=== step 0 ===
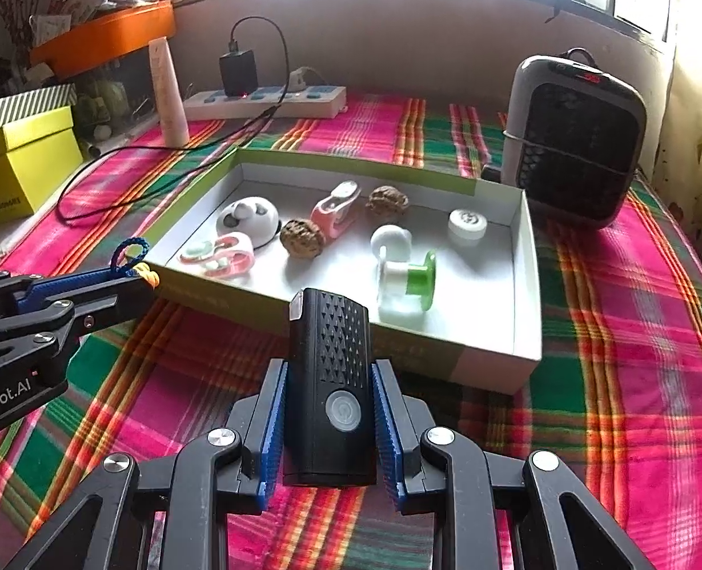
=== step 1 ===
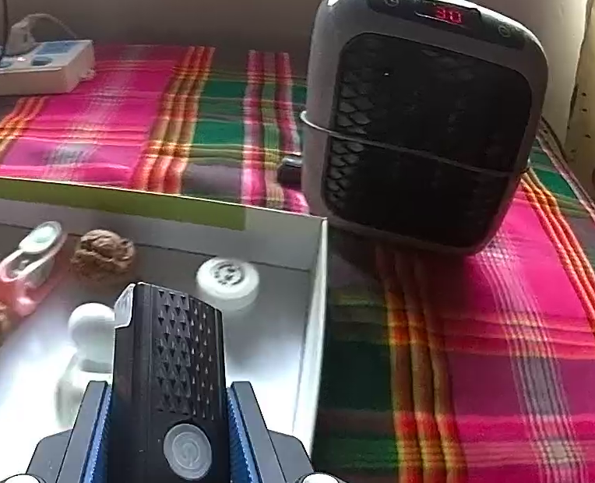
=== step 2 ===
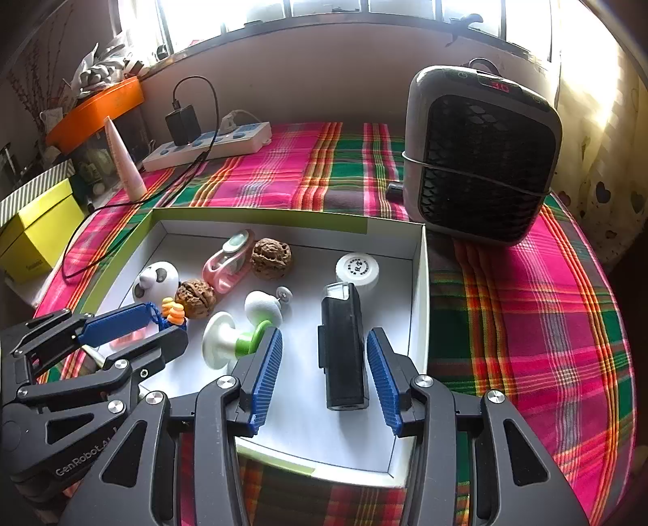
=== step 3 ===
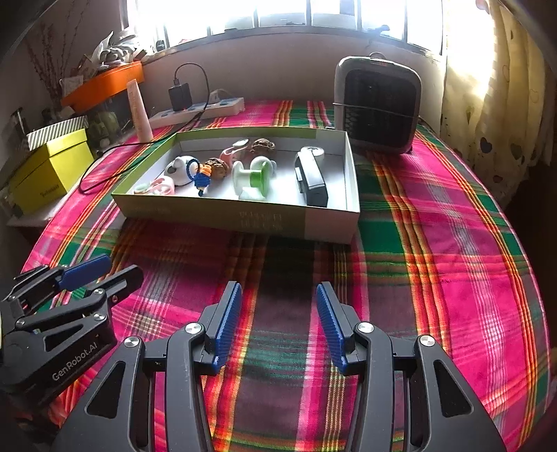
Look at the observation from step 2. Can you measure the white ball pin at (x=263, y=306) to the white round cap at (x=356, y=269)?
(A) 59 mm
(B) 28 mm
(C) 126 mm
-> A
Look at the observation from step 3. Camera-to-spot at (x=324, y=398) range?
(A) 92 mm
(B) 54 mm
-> A
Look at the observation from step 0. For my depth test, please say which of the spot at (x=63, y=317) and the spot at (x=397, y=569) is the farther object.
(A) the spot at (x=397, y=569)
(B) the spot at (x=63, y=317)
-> A
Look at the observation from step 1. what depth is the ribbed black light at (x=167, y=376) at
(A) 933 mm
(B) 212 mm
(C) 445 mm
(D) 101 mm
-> D
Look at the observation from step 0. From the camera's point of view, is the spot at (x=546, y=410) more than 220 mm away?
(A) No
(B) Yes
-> A
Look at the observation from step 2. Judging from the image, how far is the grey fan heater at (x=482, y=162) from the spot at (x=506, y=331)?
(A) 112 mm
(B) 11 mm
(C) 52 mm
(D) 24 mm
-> A
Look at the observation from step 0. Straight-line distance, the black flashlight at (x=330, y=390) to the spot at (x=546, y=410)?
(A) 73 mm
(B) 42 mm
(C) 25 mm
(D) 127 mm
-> D
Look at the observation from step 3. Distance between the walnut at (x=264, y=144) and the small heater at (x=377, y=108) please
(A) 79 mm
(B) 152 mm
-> B
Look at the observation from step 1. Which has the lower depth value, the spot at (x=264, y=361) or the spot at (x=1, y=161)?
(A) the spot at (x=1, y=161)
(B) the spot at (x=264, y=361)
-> B
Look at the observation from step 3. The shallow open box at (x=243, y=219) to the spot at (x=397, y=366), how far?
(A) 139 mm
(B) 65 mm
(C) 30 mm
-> A
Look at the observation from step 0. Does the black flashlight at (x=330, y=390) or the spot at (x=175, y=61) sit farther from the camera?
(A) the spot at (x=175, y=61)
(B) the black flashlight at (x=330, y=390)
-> A
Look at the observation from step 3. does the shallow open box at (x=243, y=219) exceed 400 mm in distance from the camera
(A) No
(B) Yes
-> A
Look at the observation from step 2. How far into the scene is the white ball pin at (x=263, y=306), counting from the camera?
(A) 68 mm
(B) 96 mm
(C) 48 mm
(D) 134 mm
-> D
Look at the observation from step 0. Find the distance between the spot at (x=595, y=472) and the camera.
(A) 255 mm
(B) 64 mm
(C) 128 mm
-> C
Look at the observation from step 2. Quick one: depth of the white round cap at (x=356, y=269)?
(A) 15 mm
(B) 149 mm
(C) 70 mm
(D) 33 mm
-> B
